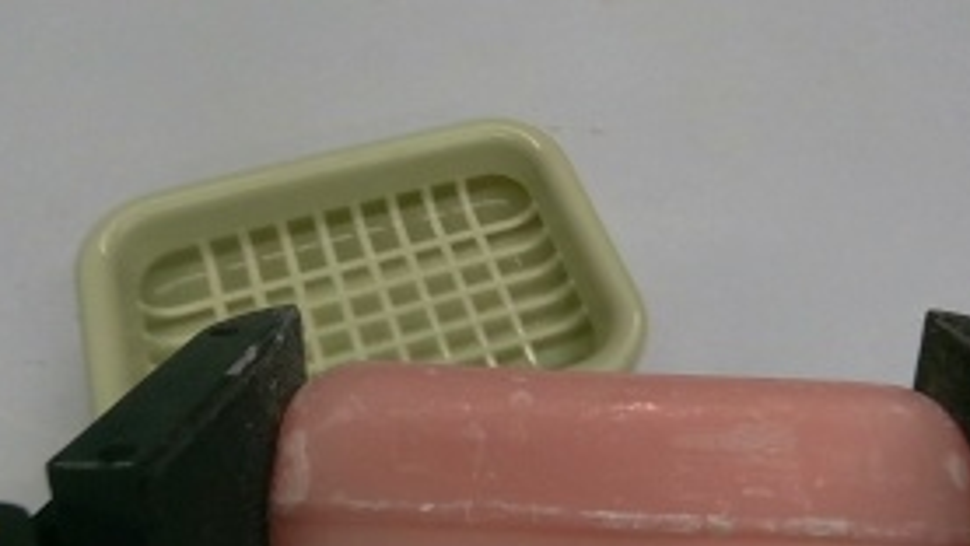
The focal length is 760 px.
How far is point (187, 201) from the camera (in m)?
0.185
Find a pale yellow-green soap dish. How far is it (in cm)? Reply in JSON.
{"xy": [362, 260], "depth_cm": 19.8}
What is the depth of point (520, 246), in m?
0.203
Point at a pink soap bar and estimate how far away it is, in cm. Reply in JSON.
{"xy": [625, 502], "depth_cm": 7.6}
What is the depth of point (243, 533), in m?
0.077
